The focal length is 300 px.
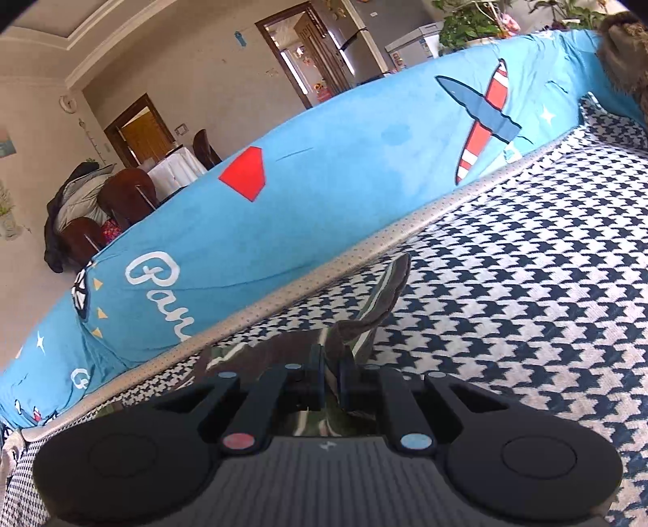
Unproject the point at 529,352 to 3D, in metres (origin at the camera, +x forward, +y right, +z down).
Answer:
(0.159, 0.131, 0.045)

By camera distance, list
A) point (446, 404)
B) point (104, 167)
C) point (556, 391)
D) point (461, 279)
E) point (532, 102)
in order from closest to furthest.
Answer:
point (446, 404), point (556, 391), point (461, 279), point (532, 102), point (104, 167)

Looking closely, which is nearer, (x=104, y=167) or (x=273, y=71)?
(x=104, y=167)

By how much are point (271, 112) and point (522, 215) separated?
3999 mm

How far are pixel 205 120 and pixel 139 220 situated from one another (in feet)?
8.957

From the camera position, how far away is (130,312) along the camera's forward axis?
364 mm

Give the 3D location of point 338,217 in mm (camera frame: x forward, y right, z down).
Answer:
(339, 14, -74)

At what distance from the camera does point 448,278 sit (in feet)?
0.797

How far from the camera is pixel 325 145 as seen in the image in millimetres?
320

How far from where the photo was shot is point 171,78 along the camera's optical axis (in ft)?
9.772

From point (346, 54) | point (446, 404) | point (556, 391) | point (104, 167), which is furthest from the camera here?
point (346, 54)

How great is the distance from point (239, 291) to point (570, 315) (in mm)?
341

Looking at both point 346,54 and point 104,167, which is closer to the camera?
point 104,167

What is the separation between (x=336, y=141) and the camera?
31.9cm

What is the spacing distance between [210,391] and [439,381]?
0.218 ft

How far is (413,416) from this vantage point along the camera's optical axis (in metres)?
0.065

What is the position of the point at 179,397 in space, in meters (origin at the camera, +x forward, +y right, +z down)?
(0.073, -0.041, 0.032)

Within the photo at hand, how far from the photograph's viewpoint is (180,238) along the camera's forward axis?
1.121ft

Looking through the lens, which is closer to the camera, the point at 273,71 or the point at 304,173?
the point at 304,173

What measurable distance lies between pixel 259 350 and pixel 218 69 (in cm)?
421.9

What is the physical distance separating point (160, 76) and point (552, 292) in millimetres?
4593

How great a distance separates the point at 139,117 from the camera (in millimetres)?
3174

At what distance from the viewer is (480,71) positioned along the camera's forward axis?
11.38 inches
